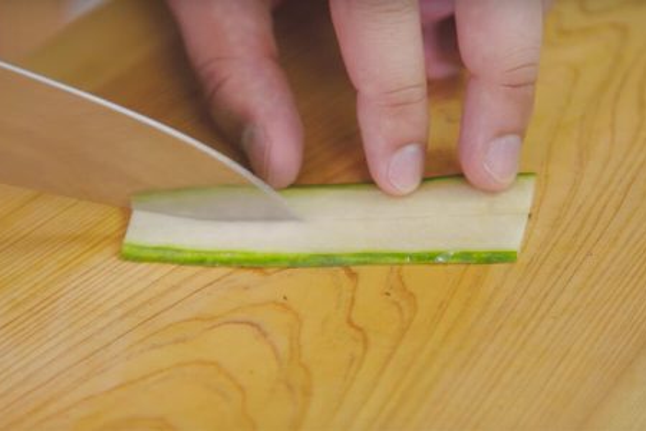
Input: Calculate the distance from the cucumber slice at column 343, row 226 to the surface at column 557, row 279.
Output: 56 mm.
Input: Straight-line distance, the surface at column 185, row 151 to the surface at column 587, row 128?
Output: 111 mm.
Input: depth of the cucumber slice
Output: 398 mm.
